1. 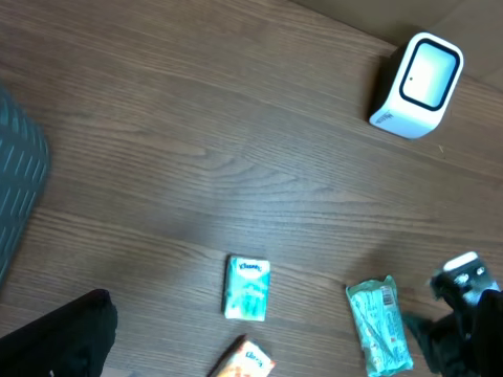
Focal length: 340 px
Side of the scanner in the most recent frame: right.
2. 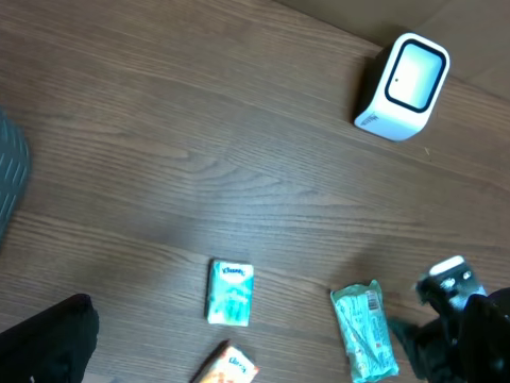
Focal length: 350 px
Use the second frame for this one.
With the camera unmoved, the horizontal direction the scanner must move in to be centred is left.
